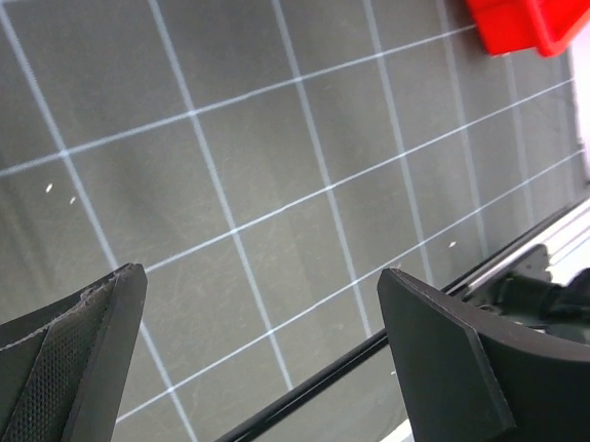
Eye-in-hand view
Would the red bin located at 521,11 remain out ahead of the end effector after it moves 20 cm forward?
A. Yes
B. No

A. Yes

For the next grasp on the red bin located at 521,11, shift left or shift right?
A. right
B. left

A. right

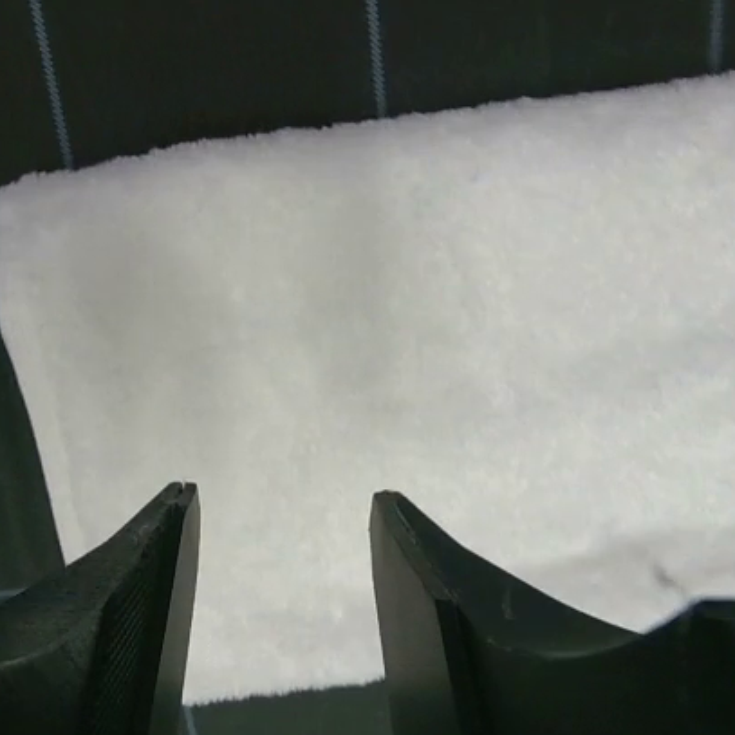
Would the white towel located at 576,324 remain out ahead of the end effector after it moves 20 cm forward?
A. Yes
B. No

B. No

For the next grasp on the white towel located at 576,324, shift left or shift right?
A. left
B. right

B. right

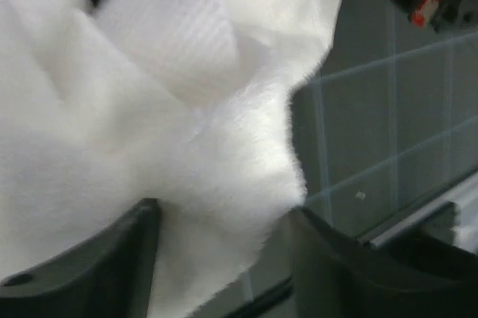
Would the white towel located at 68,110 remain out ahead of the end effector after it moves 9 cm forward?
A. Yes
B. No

B. No

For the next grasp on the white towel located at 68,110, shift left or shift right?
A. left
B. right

A. left

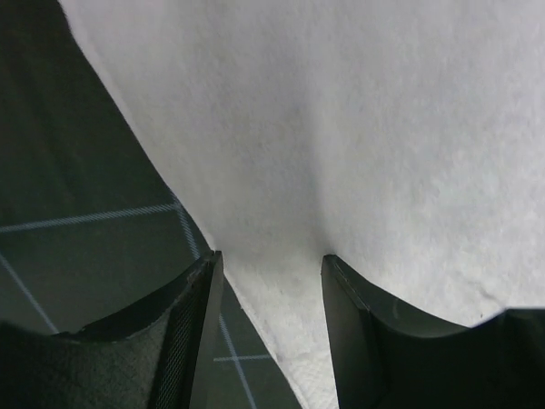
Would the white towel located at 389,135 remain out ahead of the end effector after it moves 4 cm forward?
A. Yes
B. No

B. No

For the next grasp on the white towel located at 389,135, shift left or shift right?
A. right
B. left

A. right

